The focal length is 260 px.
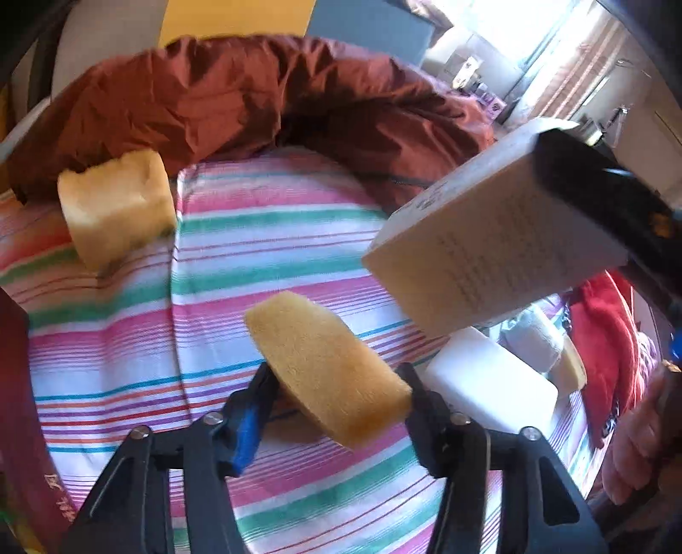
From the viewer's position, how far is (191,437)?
0.07 m

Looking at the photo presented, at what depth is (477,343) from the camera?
164mm

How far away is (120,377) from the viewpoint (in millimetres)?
100

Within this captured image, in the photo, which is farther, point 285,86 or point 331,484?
point 285,86

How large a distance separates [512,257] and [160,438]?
13.2cm

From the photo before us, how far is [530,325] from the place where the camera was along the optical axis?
18.5 cm

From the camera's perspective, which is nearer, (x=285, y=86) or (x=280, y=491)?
(x=280, y=491)

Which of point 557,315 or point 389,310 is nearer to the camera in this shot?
point 389,310

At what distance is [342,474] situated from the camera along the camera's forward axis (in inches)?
4.62

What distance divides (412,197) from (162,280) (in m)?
0.21

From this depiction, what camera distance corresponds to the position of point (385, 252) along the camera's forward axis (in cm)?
9.6

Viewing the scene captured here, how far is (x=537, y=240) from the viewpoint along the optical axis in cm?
6.2

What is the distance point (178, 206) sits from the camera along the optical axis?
153 millimetres

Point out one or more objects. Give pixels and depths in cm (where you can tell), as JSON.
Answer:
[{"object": "crumpled rust-red jacket", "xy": [238, 98], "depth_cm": 13.9}, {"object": "flat yellow sponge", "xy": [328, 367], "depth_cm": 8.8}, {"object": "white foam block", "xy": [490, 384], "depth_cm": 14.0}, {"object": "striped cloth", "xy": [264, 239], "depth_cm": 16.9}, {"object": "red garment", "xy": [605, 341]}]

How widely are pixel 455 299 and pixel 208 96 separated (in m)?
0.19

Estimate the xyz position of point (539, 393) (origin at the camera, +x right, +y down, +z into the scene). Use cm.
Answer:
(14.2, 6.6, 13.1)

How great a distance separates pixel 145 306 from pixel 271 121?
16.9 cm

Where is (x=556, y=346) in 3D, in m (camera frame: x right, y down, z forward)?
(0.209, 0.046, 0.179)
